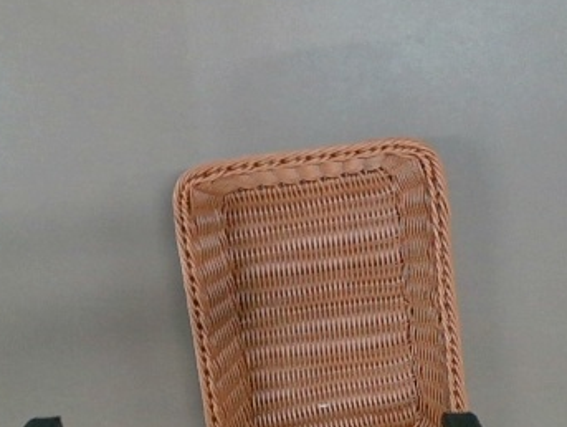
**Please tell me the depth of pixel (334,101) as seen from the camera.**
24.2 inches

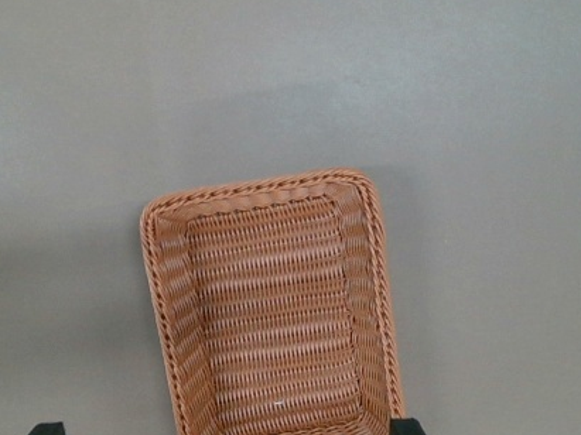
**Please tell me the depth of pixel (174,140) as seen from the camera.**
23.6 inches

